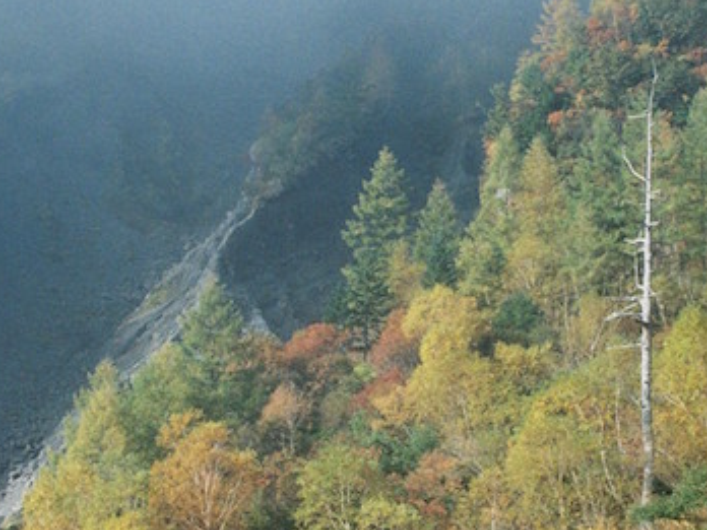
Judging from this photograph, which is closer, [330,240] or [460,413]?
[460,413]

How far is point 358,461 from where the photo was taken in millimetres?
29142

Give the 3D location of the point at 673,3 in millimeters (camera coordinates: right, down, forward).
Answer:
(23848, -19481, 57411)

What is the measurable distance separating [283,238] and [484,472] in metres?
52.8

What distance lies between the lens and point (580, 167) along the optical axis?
47613mm

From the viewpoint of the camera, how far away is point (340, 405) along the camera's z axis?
43.8 m

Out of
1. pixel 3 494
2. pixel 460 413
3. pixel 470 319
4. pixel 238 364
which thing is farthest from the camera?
pixel 3 494

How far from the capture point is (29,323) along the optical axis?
8123 centimetres

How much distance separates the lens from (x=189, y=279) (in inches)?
3010

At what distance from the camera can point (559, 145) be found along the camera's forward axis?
56.2 meters

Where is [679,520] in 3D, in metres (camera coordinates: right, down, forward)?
(6.11, 4.77, 14.69)

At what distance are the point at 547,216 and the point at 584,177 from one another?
319 centimetres

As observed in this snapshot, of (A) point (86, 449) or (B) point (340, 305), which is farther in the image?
(B) point (340, 305)

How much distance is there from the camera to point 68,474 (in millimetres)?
42576

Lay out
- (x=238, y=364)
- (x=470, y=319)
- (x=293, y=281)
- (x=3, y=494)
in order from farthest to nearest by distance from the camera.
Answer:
(x=293, y=281)
(x=3, y=494)
(x=238, y=364)
(x=470, y=319)

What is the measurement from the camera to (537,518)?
22.5 metres

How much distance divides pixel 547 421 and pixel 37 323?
225 feet

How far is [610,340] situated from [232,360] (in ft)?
79.8

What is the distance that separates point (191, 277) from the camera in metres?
76.4

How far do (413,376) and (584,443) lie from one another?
14.3 metres

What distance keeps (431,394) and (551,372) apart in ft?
17.3

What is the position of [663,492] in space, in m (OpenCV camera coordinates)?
(8.10, 5.91, 20.51)

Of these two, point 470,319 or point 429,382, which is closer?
point 429,382
